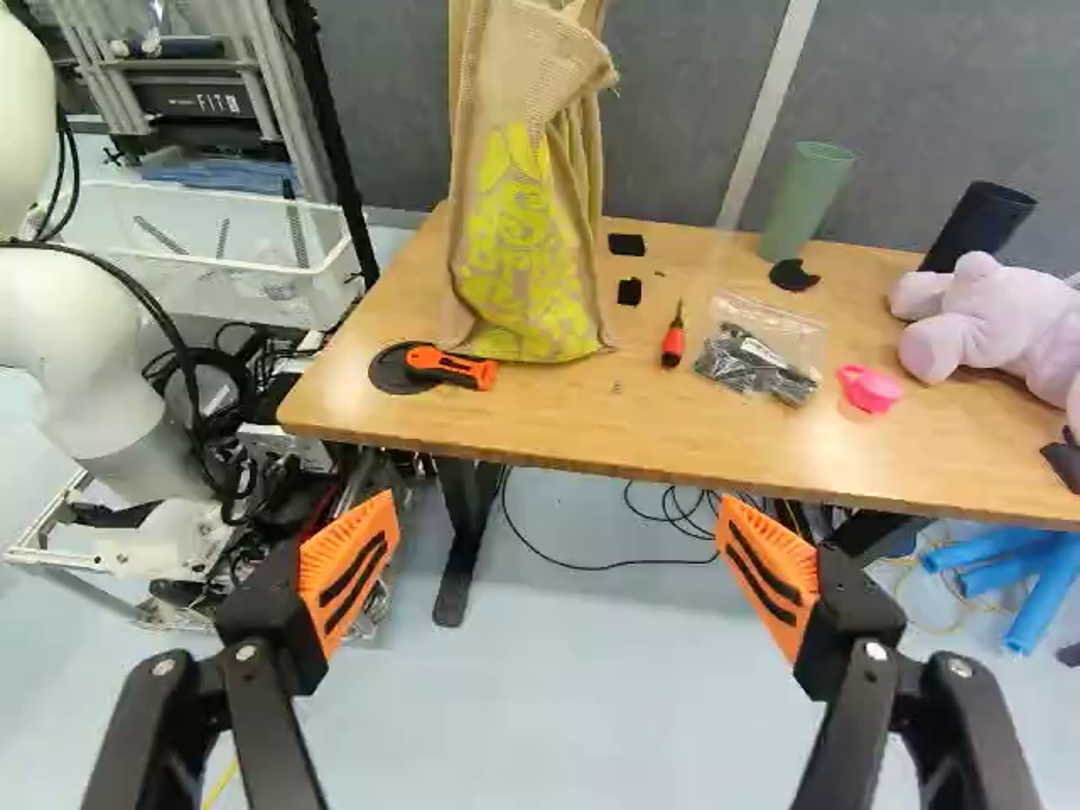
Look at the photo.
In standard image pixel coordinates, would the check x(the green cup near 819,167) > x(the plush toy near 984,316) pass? no
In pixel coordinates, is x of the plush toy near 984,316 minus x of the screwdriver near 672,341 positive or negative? positive
